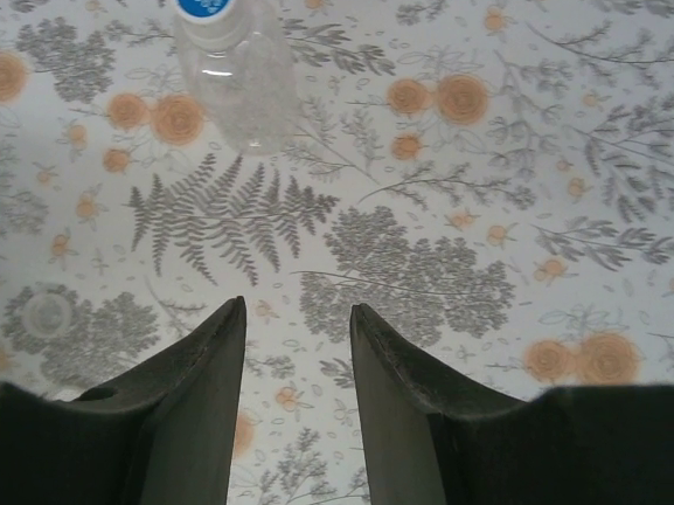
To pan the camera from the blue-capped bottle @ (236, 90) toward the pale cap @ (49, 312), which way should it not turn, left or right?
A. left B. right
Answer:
B. right
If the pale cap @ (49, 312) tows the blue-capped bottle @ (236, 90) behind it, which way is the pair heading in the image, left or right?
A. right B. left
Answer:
B. left
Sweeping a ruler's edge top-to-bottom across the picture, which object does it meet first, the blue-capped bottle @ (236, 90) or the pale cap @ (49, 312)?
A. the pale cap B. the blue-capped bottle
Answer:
B. the blue-capped bottle
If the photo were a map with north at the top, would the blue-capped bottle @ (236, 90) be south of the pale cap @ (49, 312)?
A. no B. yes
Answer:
A. no
